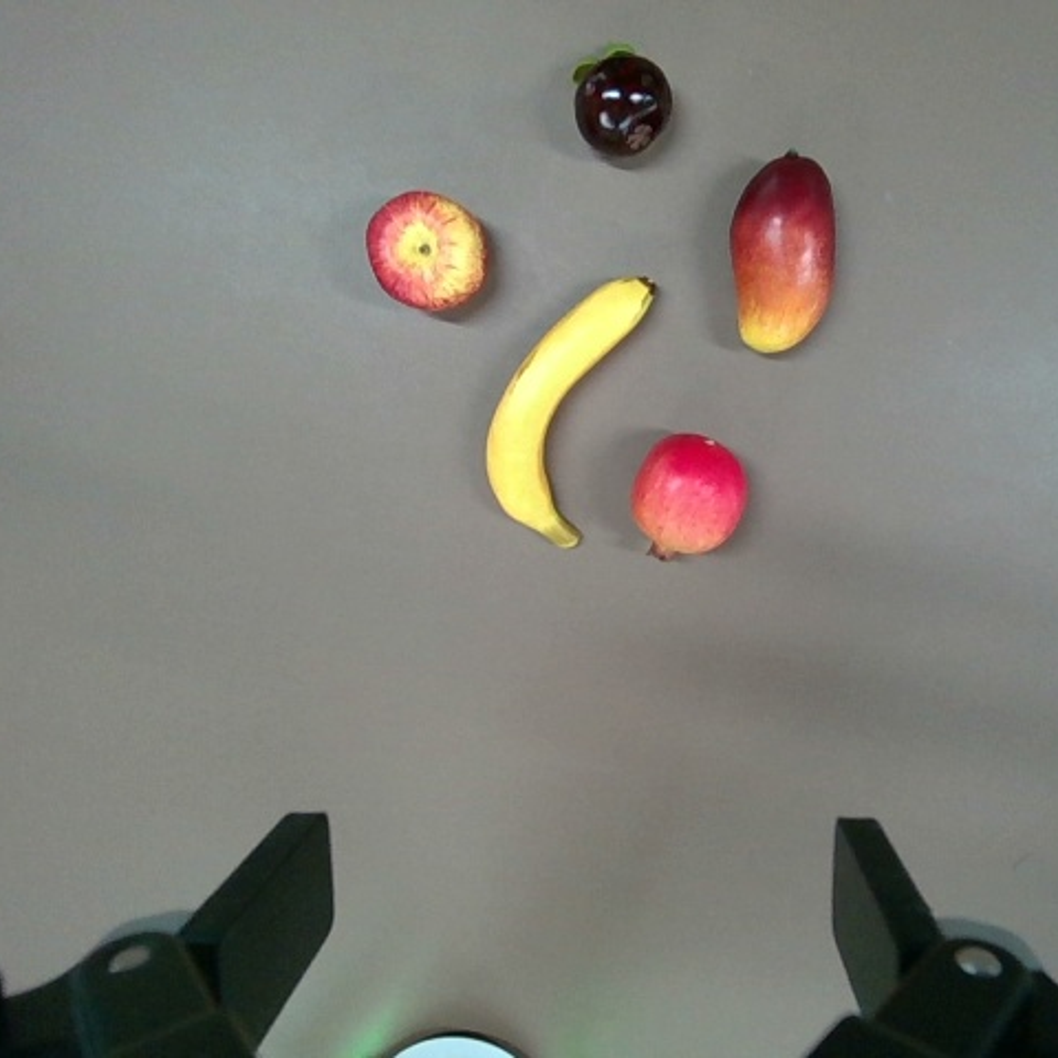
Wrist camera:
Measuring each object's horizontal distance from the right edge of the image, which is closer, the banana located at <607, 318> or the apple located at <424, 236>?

the banana

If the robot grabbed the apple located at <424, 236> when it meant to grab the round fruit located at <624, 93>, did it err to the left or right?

left

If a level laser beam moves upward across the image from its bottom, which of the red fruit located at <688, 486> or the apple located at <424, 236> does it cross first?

the red fruit

